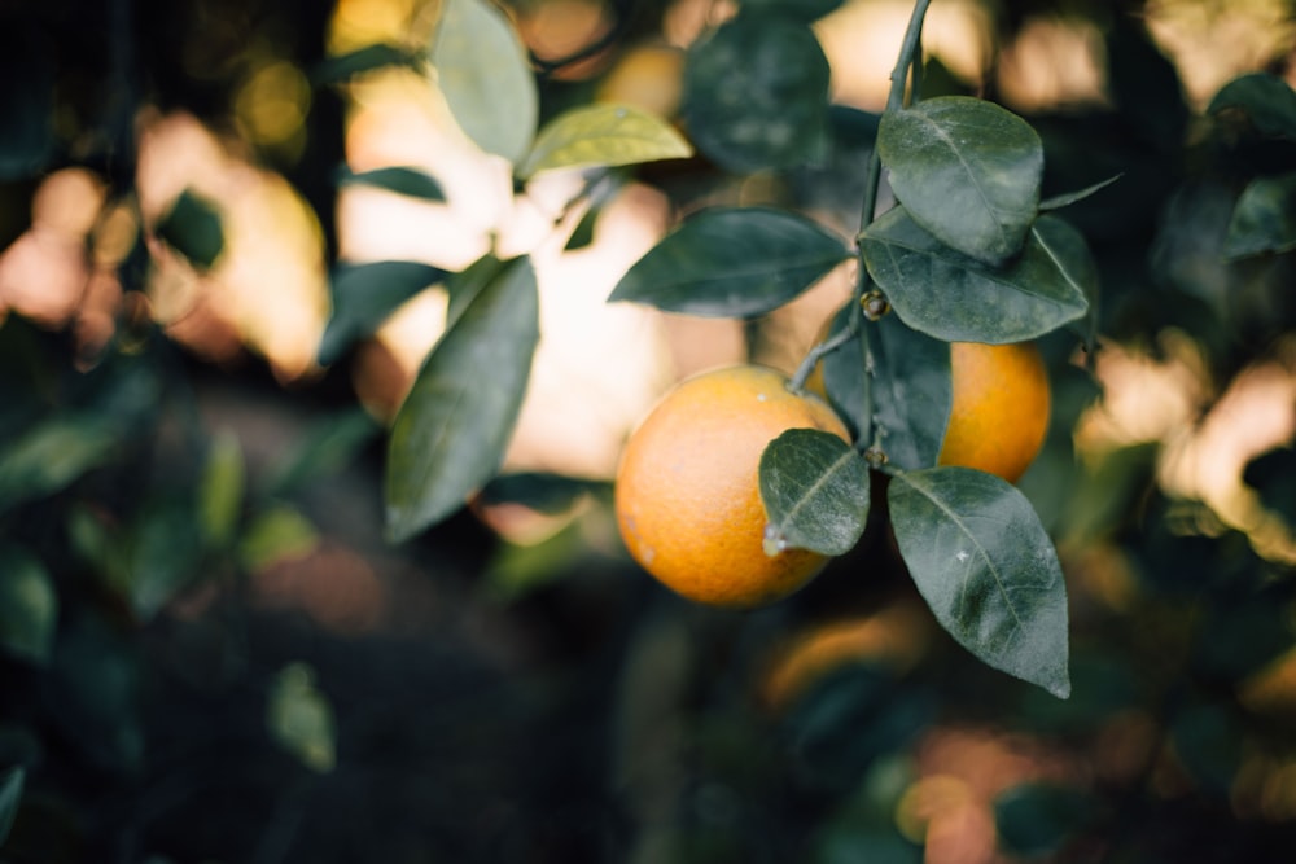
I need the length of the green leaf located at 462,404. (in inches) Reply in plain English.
Along its longest axis, the green leaf located at 462,404 measures 3.9in.
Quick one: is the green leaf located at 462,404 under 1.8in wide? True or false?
True.
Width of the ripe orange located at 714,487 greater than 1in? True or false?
True.
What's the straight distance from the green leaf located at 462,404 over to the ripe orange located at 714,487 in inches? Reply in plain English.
From the green leaf located at 462,404 to the ripe orange located at 714,487 it is 3.7in.
